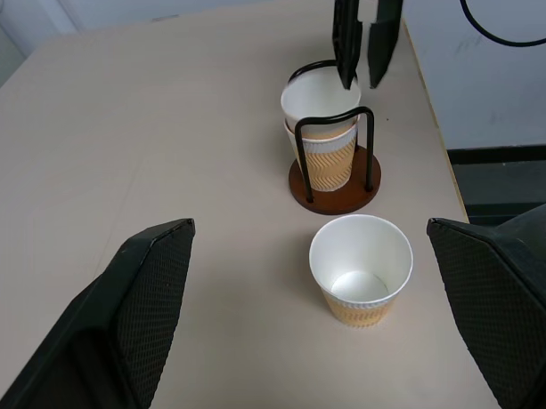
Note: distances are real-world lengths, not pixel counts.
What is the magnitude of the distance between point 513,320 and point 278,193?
0.332 metres

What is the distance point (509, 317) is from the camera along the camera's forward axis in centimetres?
6.8

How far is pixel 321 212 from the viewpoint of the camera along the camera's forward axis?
1.199 feet

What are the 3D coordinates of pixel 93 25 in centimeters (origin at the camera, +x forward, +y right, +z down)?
(88.9, -45.9, -45.9)

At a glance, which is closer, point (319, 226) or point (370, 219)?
point (370, 219)

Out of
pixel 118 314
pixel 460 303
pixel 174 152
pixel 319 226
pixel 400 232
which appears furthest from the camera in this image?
pixel 174 152

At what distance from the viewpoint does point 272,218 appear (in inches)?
14.83

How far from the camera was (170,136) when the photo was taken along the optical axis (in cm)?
49.1

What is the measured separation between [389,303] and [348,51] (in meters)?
0.206

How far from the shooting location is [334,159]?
327 millimetres

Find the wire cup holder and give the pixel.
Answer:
(334, 181)

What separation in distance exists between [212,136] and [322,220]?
20.3 centimetres

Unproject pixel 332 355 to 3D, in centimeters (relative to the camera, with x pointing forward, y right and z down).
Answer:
(28.6, 4.9, 12.4)

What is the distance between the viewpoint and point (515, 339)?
0.217 feet

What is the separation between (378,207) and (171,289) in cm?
30.8

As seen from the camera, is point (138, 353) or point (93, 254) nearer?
point (138, 353)

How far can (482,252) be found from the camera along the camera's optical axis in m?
0.076

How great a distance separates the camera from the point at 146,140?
0.496 meters
